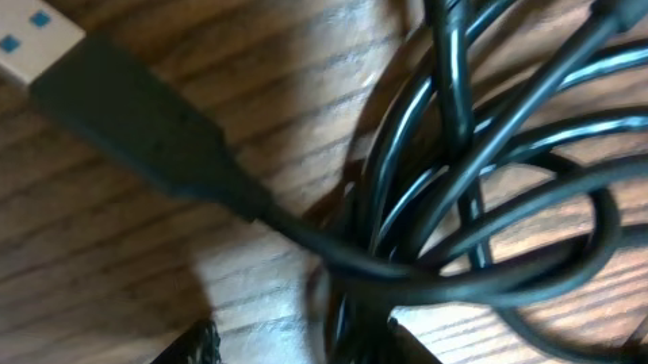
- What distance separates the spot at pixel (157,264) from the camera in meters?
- 0.087 m
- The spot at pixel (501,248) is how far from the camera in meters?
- 0.104 m
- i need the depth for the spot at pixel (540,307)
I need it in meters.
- 0.114 m
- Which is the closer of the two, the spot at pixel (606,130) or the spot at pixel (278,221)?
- The spot at pixel (278,221)
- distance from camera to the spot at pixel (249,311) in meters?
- 0.096 m
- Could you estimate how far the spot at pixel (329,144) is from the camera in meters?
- 0.085 m
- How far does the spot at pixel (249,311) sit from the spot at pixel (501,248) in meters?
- 0.060 m
